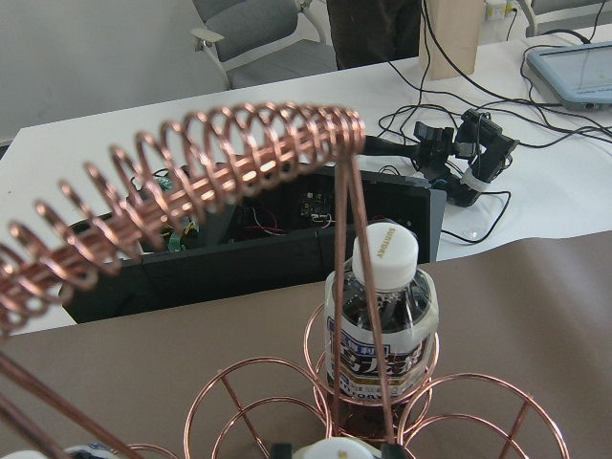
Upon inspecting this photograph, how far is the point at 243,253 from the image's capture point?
0.46 m

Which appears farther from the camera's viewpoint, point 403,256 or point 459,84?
point 459,84

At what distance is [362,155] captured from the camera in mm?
793

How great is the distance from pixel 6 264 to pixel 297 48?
2021 millimetres

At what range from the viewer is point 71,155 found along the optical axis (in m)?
0.92

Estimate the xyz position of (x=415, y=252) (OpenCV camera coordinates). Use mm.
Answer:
(50, 10, 206)

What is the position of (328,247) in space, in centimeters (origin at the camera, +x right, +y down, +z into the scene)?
(2.3, 1.6, 47.0)

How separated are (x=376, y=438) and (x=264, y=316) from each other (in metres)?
0.18

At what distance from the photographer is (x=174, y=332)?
1.467 feet

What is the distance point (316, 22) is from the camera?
190.6 centimetres

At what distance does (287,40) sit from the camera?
2.05 meters

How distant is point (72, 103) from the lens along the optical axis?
226.3 cm

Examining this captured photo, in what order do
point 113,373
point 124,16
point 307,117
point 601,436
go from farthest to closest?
1. point 124,16
2. point 113,373
3. point 601,436
4. point 307,117

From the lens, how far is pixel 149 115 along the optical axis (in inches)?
39.42

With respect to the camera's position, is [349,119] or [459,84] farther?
[459,84]

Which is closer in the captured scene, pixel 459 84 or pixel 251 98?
pixel 459 84

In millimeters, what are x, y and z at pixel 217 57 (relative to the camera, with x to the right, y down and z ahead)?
(-353, -692, 1765)

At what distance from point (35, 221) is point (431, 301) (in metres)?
0.77

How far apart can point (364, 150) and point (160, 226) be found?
691 mm

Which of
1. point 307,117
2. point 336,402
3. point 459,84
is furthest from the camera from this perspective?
point 459,84

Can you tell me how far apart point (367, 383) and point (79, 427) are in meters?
0.28

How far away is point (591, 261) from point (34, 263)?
500 millimetres

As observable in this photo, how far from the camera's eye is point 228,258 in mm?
464
